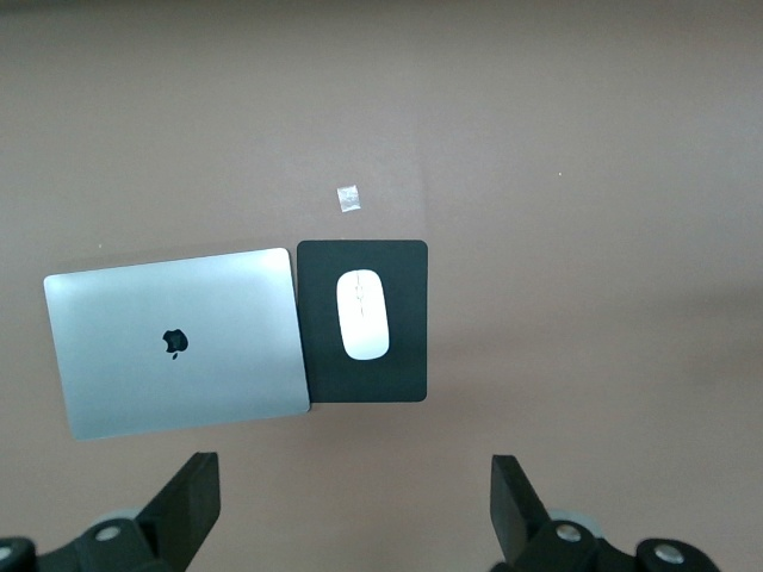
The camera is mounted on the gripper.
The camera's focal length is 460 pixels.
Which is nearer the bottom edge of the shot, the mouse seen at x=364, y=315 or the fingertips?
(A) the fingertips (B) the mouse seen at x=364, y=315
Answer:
(A)
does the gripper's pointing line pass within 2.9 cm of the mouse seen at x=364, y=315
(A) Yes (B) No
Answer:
(A)
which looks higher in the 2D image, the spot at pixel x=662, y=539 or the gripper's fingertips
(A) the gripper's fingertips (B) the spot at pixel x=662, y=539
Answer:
(A)
